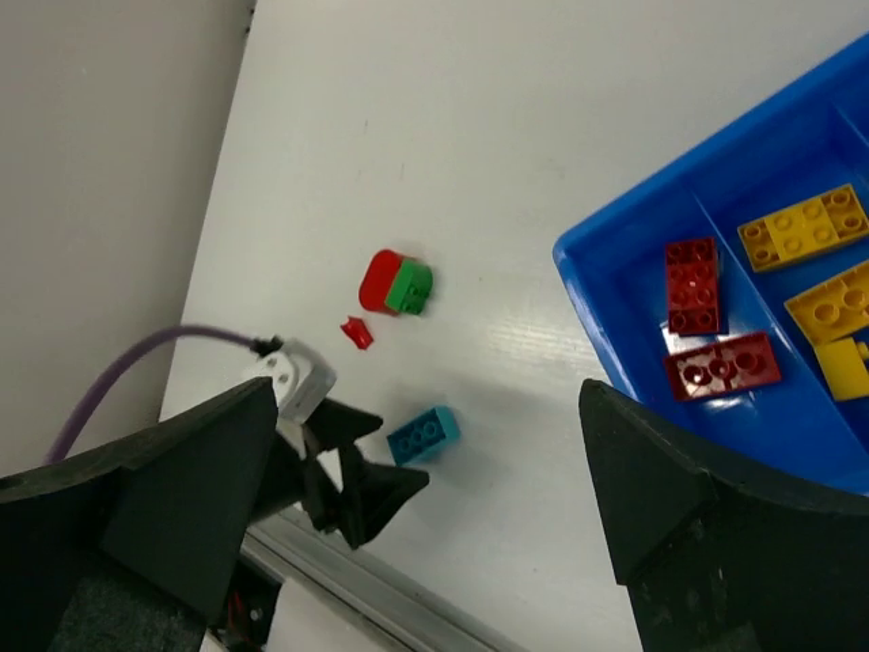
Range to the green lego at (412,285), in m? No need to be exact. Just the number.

0.49

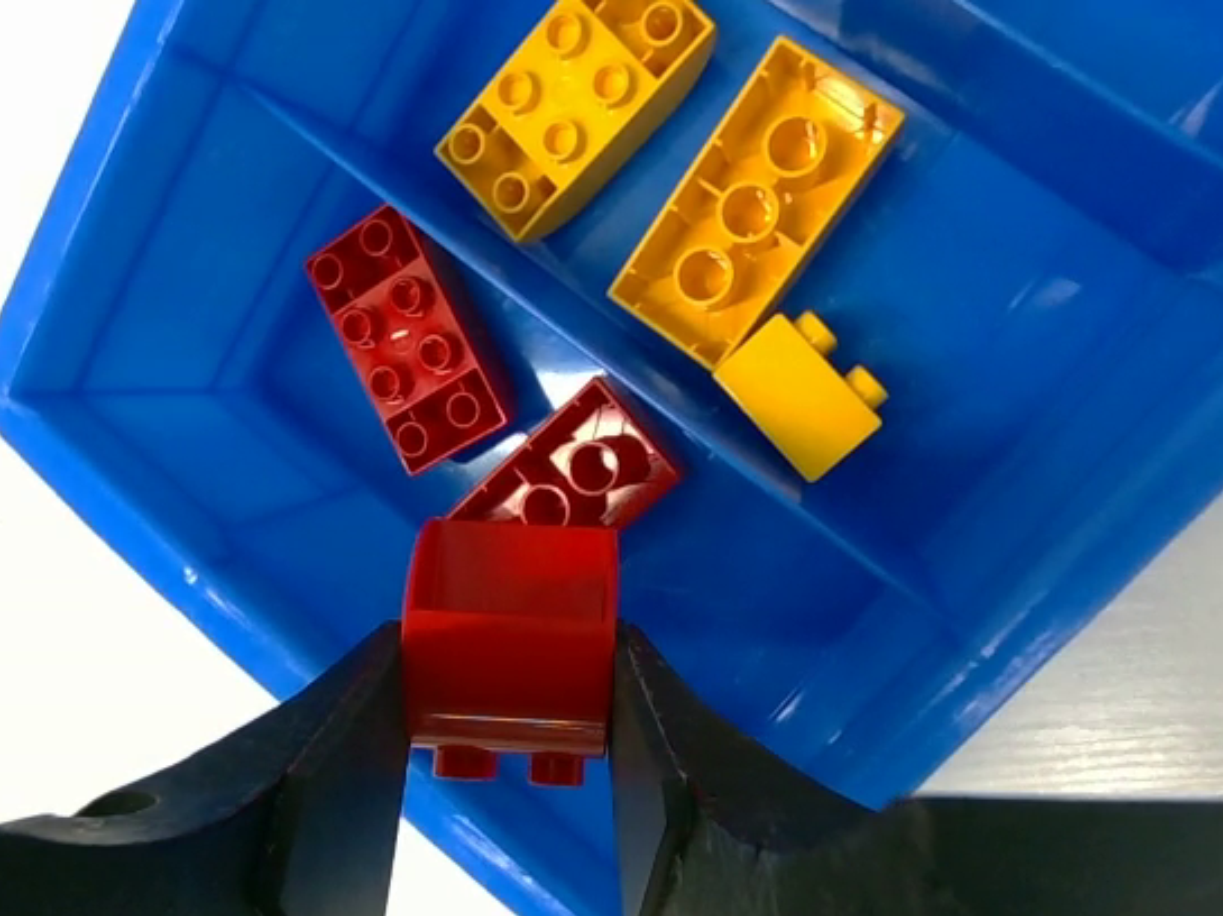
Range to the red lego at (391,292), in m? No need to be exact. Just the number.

0.22

